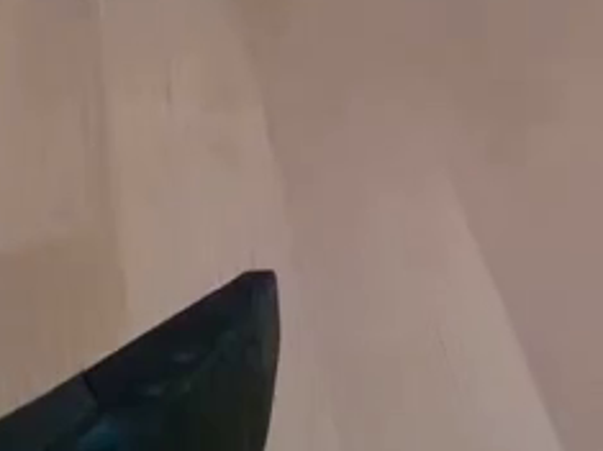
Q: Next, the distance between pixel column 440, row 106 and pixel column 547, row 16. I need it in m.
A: 0.05m
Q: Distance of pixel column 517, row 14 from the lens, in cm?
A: 26cm
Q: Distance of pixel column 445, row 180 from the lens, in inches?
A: 9in
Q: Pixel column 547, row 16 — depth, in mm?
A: 262mm
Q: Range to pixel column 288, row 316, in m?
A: 0.22m
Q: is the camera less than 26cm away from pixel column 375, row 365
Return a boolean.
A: true
